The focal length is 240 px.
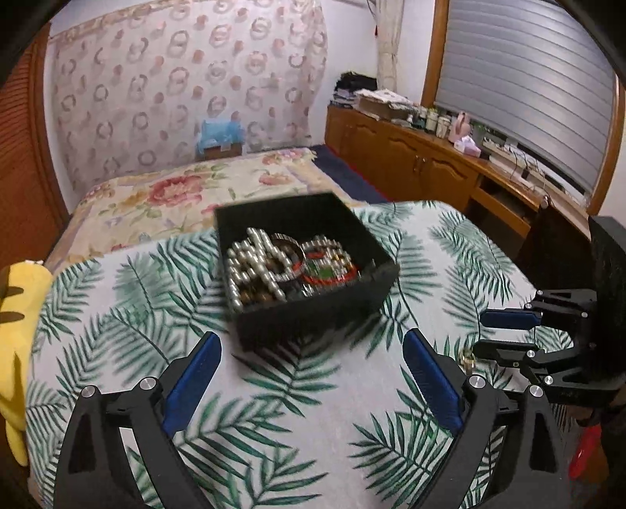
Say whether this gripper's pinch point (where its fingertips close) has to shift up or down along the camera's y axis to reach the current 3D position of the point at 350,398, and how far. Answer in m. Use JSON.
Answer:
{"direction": "down", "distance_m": 0.062}

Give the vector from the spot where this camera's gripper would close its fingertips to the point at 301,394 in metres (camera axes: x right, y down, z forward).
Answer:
(-0.008, 0.057, 0.026)

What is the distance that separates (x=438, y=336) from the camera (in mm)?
200

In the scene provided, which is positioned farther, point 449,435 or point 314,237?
point 314,237

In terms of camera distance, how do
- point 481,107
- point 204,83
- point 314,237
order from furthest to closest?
point 204,83, point 481,107, point 314,237

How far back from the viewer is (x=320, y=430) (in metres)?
0.14

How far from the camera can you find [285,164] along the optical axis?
1.17 metres

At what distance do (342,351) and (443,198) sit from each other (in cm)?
133.6

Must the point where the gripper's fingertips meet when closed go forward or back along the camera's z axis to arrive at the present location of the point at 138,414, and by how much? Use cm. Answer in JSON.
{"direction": "back", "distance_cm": 8.2}

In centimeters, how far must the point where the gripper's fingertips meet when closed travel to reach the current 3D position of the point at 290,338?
6.0

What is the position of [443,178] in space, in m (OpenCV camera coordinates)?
(0.746, -0.502, 1.158)

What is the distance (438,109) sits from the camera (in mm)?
1420

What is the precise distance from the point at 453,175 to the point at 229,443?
4.681ft

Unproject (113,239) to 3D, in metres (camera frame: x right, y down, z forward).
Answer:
(-0.711, -0.099, 0.638)

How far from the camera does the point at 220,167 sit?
109.1cm

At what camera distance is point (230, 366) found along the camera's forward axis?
0.17 meters

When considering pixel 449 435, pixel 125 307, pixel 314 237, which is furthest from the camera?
pixel 314 237

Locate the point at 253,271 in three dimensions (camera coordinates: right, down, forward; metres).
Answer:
(-0.047, 0.004, 0.189)

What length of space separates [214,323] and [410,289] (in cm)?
19.5

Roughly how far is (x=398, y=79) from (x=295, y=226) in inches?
84.72

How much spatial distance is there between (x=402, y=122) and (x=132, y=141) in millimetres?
2014

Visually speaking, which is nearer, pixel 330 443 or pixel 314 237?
pixel 330 443

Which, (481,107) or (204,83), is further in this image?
(204,83)

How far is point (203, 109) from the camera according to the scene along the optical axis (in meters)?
1.44

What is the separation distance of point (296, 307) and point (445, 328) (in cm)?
15.4

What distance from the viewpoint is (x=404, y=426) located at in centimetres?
14.0

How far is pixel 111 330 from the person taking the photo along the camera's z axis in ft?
0.53
